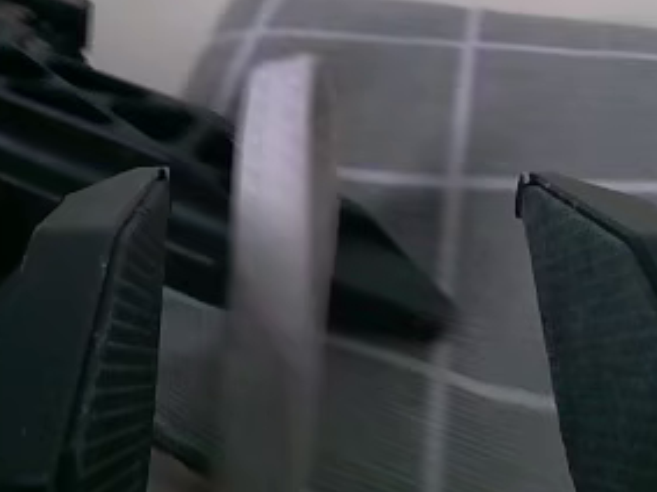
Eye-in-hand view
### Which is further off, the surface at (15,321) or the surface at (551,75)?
surface at (551,75)

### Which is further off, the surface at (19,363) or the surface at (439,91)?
surface at (439,91)

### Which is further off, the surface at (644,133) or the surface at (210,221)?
surface at (644,133)

